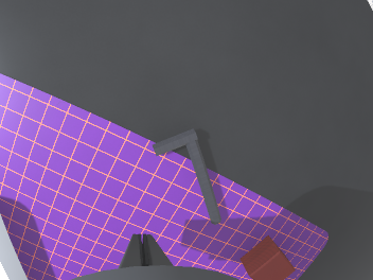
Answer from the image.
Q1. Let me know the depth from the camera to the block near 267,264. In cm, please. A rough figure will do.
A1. Around 14 cm.

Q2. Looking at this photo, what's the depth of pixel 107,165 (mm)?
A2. 125 mm from the camera.

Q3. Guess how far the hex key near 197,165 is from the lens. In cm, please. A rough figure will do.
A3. I'd estimate 13 cm.

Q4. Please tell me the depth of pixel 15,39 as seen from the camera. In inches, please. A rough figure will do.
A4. Somewhere near 4 in.

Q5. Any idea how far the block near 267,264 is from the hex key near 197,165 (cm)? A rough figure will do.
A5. Approximately 8 cm.

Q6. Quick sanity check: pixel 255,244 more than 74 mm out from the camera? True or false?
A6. true

